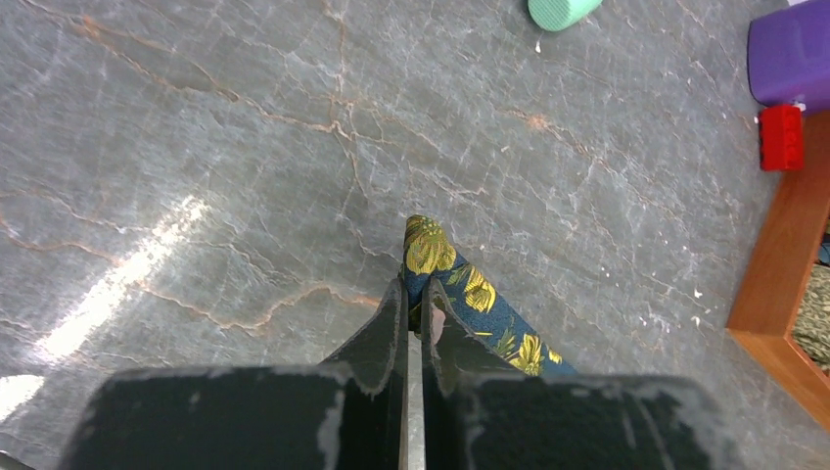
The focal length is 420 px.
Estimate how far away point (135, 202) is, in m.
0.207
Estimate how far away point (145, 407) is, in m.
0.032
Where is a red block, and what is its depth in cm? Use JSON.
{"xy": [779, 121], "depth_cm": 42.0}
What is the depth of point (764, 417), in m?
0.430
